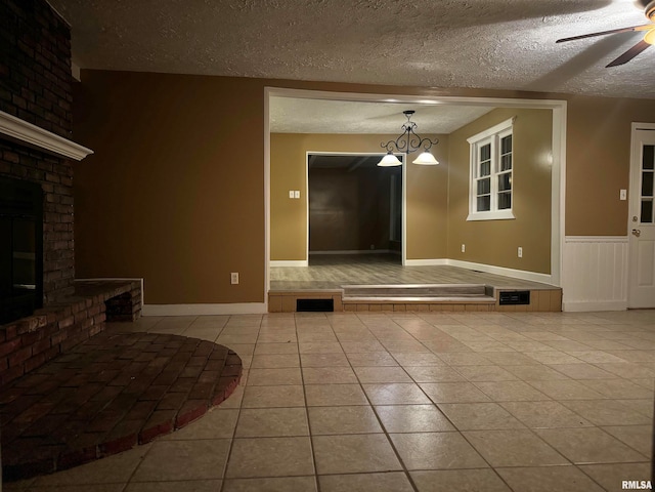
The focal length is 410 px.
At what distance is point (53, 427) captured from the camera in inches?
68.6

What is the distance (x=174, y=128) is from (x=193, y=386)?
292 cm

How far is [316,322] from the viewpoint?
158 inches

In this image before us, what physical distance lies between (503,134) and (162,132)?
15.2ft

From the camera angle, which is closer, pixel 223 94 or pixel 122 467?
pixel 122 467

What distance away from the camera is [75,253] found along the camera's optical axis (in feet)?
13.4

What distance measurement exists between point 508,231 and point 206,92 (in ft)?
14.2

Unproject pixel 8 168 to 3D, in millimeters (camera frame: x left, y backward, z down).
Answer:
(1978, -2516, -479)

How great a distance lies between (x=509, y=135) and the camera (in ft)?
19.2

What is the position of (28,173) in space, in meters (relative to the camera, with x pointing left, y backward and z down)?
(2.02, -2.74, -0.49)

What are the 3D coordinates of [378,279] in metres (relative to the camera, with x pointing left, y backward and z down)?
(-0.69, -5.50, 0.45)

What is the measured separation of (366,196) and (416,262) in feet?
14.7

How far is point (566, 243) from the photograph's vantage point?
471cm

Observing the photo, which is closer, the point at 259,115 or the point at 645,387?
the point at 645,387

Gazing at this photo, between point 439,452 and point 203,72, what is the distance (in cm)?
397

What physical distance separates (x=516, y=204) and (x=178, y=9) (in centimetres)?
465

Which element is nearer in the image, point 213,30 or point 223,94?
point 213,30

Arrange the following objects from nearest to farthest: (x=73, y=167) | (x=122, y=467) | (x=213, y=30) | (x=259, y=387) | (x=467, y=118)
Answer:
(x=122, y=467), (x=259, y=387), (x=213, y=30), (x=73, y=167), (x=467, y=118)

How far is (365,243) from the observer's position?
38.1ft

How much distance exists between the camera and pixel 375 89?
442cm

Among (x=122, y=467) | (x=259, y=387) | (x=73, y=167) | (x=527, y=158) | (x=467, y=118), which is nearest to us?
(x=122, y=467)

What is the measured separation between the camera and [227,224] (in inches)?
169

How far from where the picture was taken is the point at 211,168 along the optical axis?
4.25 metres
